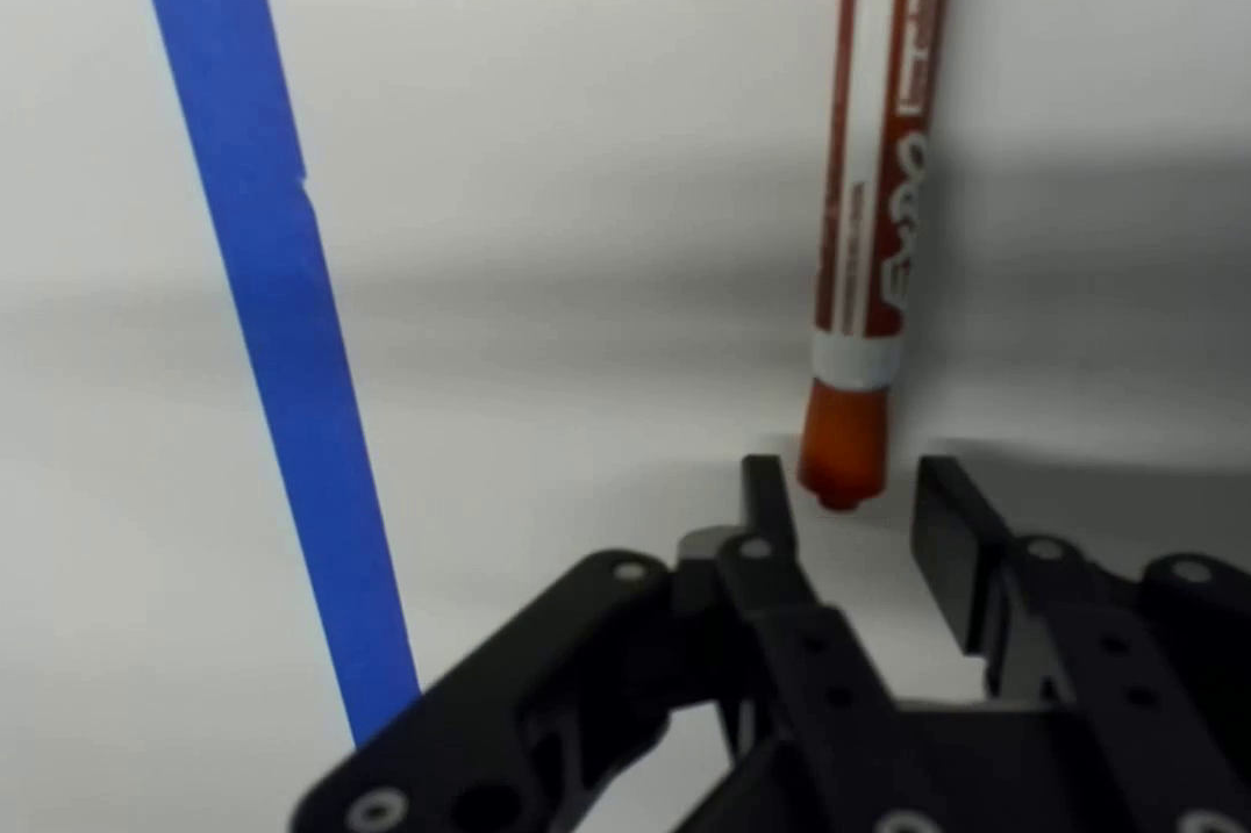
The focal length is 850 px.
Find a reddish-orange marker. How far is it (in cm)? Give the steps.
Pixel: (866, 229)
Edges: (819, 246), (915, 256)
Size in the image = √((915 - 819)² + (256 - 246)²) = 97 px
Actual size ≈ 1.7 cm
Distance = focal length × actual size / size in the image = 850 × 1.7 / 97 = 14.9 cm
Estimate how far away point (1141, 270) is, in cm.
16.5
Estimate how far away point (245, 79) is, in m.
0.165
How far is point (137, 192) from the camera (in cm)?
17.7
